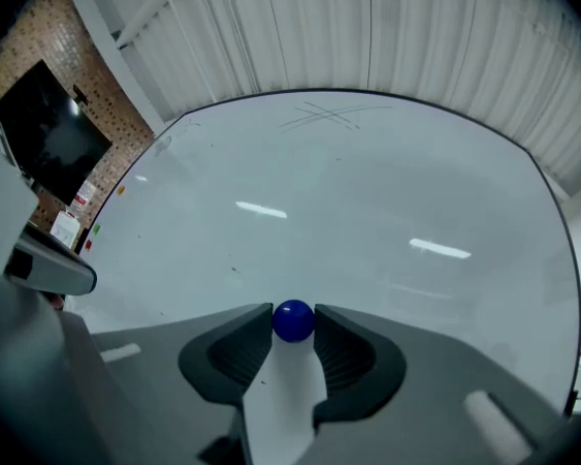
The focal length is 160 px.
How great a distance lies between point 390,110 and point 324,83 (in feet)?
5.02

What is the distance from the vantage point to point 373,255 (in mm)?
121

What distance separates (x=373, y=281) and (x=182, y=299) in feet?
0.58

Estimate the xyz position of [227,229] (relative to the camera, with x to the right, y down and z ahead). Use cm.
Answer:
(-6.8, -0.2, 16.1)

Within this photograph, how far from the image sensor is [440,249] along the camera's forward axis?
0.11 m

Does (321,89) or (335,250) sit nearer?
(335,250)

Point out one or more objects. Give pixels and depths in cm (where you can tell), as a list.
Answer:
- whiteboard [356,200]: 14.8 cm
- round blue magnet [292,320]

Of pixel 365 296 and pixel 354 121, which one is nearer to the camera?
pixel 365 296

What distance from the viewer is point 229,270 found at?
0.459 feet

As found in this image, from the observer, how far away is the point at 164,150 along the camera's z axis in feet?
1.07

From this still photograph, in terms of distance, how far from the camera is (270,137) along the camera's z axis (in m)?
0.23

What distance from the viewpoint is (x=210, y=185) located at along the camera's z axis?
0.20 metres

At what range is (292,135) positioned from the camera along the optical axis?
22.1 centimetres

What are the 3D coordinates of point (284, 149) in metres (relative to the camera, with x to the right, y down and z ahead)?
(-0.009, -0.120, 0.207)

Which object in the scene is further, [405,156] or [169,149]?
[169,149]

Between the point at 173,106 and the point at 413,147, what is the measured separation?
3.01 metres

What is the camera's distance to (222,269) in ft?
0.46

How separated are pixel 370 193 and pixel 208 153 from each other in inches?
10.87
